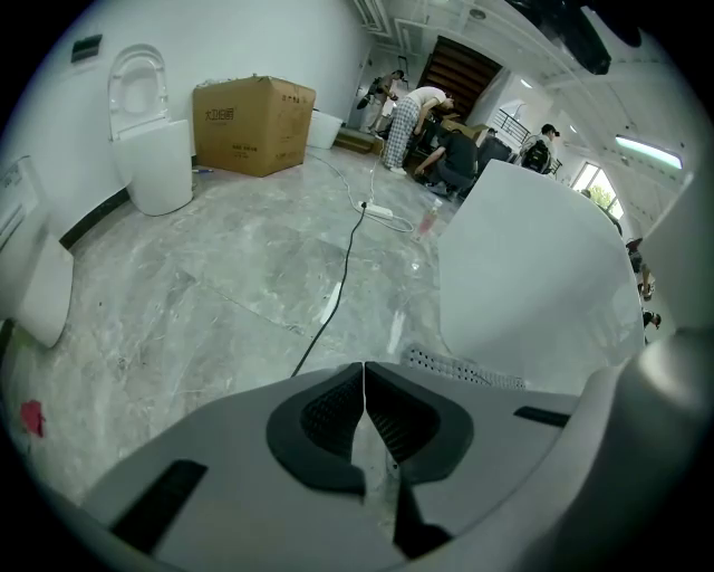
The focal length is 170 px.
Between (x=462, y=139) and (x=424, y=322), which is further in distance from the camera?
(x=462, y=139)

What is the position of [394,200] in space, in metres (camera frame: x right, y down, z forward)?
(0.279, -0.673, 1.270)

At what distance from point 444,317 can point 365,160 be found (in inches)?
93.83

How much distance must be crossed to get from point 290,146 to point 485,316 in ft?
5.19

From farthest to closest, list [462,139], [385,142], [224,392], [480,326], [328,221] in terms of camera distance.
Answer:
[385,142] → [462,139] → [328,221] → [480,326] → [224,392]

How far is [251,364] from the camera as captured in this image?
0.35m

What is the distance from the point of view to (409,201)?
1.38m

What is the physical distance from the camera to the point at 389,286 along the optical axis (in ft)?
2.13

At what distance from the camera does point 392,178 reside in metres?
1.76

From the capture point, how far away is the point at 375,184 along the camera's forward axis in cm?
140.4

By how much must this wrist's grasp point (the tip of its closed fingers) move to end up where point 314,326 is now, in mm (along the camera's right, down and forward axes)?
(-138, 69, 354)

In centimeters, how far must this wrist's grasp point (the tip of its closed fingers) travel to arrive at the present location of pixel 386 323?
44.4

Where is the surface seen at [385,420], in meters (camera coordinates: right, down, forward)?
(0.015, 0.082, 0.084)

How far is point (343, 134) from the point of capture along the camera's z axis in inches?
97.03

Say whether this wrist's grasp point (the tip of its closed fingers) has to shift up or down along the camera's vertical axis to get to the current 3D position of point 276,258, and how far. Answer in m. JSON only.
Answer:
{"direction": "up", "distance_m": 0.145}

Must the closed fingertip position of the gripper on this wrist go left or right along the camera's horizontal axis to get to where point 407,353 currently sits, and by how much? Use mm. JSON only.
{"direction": "right", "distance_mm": 140}

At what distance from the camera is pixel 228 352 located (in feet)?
1.14

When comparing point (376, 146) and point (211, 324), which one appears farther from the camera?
point (376, 146)

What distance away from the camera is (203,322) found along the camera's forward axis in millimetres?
365

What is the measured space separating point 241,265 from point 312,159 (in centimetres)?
160.1

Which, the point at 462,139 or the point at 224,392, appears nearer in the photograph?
the point at 224,392

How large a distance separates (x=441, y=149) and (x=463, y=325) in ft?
7.82

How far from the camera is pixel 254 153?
0.85m

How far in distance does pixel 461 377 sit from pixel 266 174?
1.56m

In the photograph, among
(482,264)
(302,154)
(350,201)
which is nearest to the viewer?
(482,264)

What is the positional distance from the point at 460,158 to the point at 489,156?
1.62 metres

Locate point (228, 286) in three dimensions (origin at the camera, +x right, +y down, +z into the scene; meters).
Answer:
(-0.414, 0.009, 0.454)
